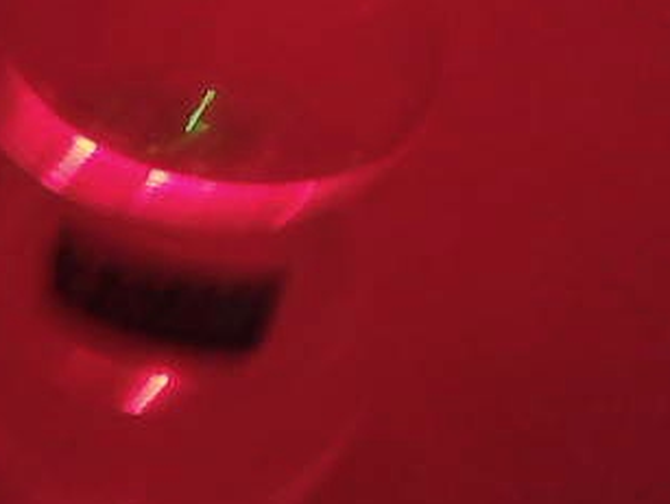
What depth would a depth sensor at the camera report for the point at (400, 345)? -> 37.8 centimetres.
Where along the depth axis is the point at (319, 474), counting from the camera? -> 33.8 centimetres.
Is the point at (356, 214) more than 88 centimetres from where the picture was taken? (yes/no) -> No.
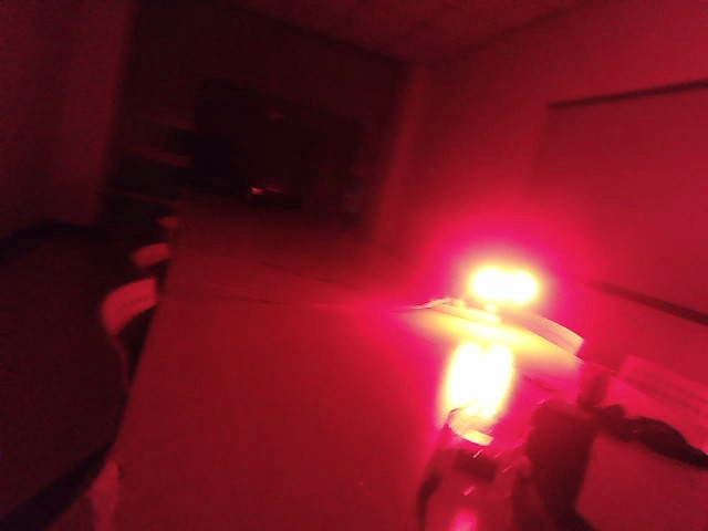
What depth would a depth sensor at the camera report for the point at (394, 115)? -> 418.5 centimetres.
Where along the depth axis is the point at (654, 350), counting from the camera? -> 168.8 centimetres.
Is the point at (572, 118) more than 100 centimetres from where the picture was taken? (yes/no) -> Yes.
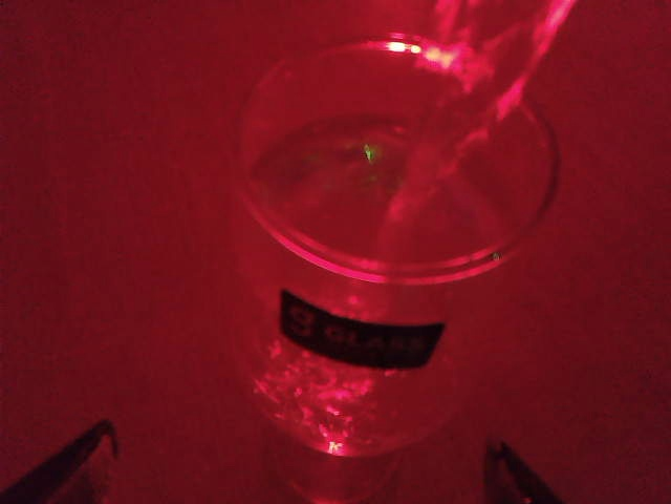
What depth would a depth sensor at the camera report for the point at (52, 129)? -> 39.2 centimetres.
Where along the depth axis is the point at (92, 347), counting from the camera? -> 29.5 centimetres.
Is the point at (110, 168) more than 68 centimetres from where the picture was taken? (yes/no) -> No.
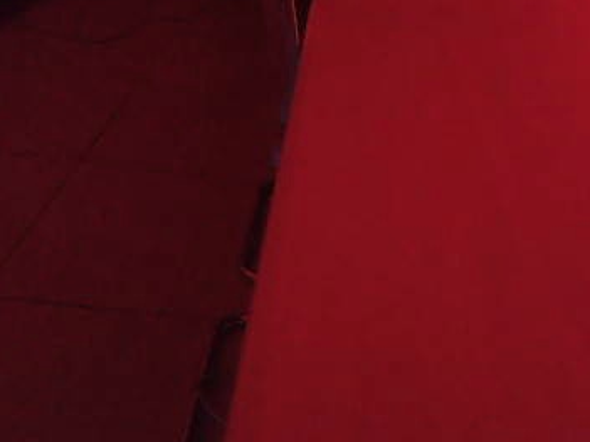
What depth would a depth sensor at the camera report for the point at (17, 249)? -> 155.5 centimetres.
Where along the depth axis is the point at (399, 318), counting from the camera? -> 38.1 centimetres.
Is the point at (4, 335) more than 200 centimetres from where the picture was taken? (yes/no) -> No.
